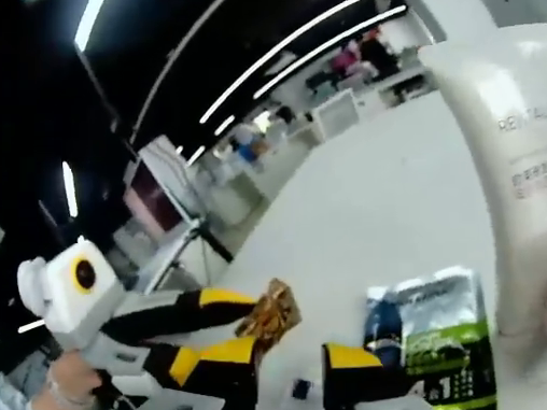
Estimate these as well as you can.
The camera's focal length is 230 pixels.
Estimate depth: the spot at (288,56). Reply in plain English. It's roughly 3.51 m from the lens.
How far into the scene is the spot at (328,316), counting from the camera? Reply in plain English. Depth: 0.23 m.
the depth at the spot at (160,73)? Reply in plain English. Roughly 2.79 m.
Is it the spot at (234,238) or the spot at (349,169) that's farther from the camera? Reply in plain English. The spot at (234,238) is deeper.
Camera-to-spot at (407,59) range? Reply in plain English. About 2.61 m from the camera.
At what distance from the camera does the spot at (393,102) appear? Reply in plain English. Roughly 2.08 m.
